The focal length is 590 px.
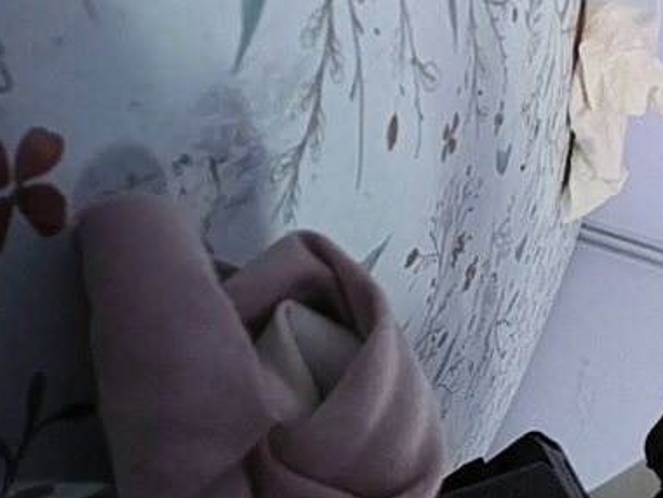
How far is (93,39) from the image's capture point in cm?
5.6

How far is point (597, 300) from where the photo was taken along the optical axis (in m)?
0.85

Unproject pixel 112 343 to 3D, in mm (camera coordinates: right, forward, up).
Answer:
(-24, 61, -11)

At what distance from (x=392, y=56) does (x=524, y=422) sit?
2.510 feet

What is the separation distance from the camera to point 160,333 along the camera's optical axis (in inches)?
2.37

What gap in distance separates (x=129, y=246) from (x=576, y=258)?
0.93 m

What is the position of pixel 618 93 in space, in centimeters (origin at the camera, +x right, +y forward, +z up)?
(18.4, 33.9, 9.4)

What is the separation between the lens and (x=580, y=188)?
441 mm

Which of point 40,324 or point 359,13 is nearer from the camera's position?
point 40,324

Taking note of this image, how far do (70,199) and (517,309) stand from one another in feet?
1.36

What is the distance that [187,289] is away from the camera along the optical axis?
0.06 m

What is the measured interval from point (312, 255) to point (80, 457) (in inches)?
1.73

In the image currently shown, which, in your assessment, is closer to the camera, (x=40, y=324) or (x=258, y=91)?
(x=40, y=324)

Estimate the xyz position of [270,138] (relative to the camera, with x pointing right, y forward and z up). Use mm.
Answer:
(-9, 91, 17)

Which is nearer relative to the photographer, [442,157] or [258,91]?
[258,91]

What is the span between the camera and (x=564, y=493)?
13.8cm

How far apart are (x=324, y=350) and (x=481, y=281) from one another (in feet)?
0.71

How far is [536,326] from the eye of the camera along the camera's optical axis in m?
0.67

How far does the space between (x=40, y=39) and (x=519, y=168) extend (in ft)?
0.82

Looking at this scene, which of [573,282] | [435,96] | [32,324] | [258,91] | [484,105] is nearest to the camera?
[32,324]

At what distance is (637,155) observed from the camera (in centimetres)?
71.7

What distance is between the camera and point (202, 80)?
0.07 metres

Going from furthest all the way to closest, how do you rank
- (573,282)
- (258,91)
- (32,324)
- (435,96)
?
1. (573,282)
2. (435,96)
3. (258,91)
4. (32,324)
